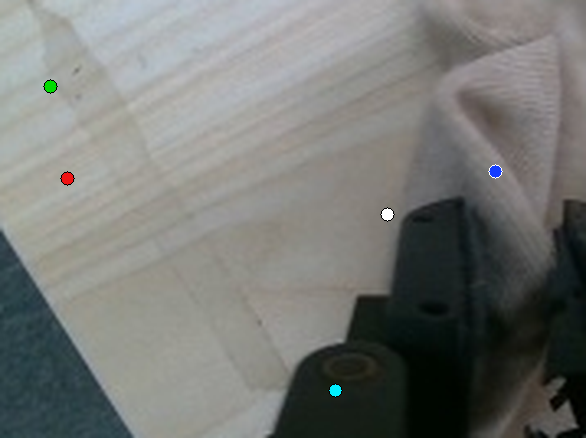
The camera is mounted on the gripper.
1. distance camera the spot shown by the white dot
0.143 meters
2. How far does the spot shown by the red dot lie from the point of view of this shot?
0.156 meters
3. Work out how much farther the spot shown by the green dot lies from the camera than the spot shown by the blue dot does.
0.052 meters
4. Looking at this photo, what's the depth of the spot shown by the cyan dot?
0.070 meters
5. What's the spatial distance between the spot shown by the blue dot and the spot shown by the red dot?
0.092 meters
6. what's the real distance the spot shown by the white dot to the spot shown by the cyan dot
0.076 meters
